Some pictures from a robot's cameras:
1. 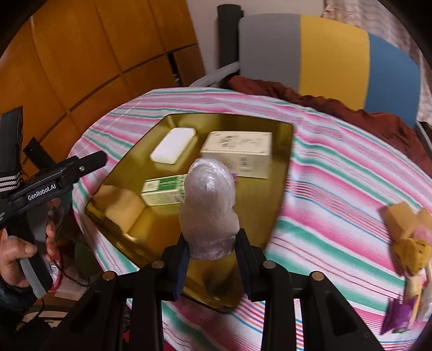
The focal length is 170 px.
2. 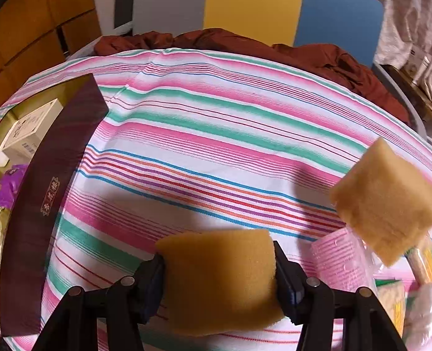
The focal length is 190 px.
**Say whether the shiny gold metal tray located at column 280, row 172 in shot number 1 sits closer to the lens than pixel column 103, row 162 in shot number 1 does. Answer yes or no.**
no

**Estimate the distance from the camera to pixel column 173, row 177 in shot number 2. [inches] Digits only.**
5.9

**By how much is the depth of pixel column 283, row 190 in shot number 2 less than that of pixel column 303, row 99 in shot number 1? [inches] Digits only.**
9.0

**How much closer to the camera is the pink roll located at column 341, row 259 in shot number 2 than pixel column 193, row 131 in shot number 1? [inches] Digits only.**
10.0

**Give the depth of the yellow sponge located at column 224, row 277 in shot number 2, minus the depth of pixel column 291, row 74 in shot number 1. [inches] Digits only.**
-22.7

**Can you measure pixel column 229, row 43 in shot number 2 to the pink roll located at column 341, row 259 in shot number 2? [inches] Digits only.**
14.1

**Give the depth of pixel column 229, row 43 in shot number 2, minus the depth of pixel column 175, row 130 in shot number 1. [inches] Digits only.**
-2.7

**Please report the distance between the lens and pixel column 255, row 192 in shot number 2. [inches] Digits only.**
5.8

